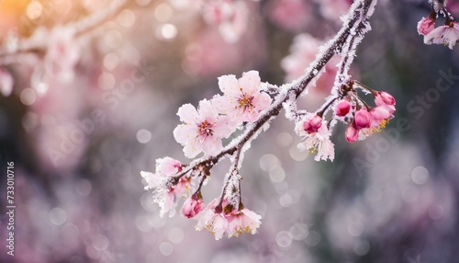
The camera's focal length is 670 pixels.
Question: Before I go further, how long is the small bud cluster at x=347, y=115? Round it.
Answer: ~5 cm

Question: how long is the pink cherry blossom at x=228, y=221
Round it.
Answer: ~3 cm

